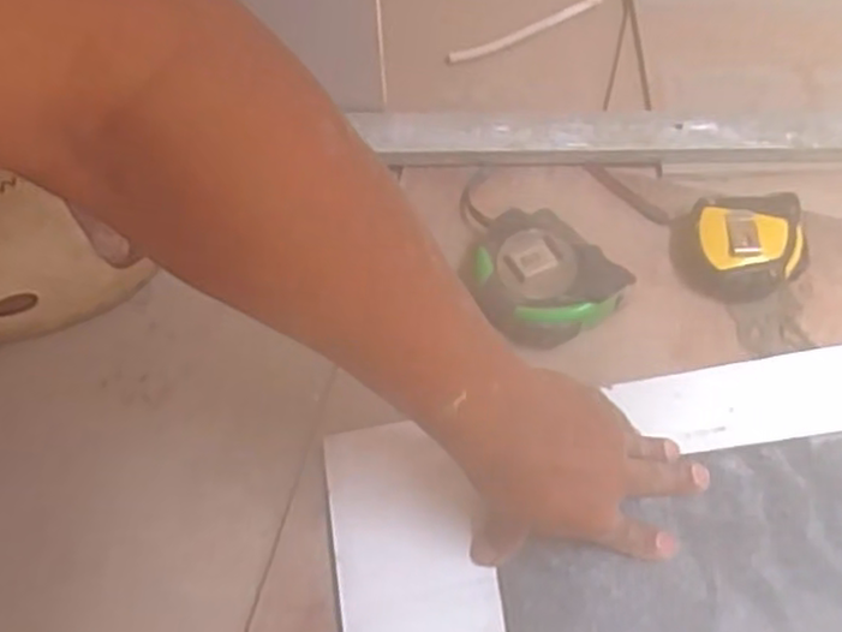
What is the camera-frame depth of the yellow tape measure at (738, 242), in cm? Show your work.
Edges: (671, 248), (807, 248)
Actual size parallel to the image plane ≈ 9.3 cm
Apparent size = 807 - 671 = 136 px
Focal length ≈ 850 px
Distance = focal length × actual size / apparent size = 850 × 9.3 / 136 = 58.1 cm
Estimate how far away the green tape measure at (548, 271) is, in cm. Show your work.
Edges: (478, 220), (607, 319)
Actual size parallel to the image plane ≈ 10.7 cm
Apparent size = √((607 - 478)² + (319 - 220)²) = 163 px
Distance = focal length × actual size / apparent size = 850 × 10.7 / 163 = 55.8 cm
